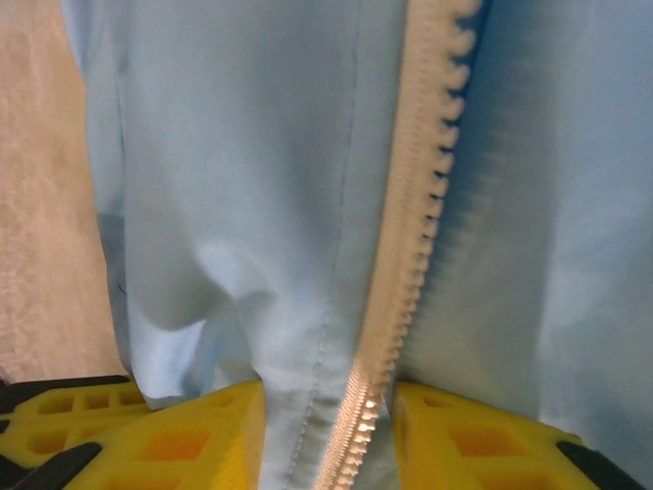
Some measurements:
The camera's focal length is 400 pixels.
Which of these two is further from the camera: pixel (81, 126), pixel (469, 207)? Looks like pixel (81, 126).
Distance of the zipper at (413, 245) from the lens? It's about 7.1 cm away.
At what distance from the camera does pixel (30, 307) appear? Around 27.3 cm.
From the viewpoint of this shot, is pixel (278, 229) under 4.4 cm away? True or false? false
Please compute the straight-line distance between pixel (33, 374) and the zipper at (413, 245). About 33.0 cm, straight-line.
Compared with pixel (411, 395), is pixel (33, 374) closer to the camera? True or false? false
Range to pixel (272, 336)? Roughly 9.0 cm from the viewpoint.
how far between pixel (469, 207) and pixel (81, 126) About 19.5 cm.
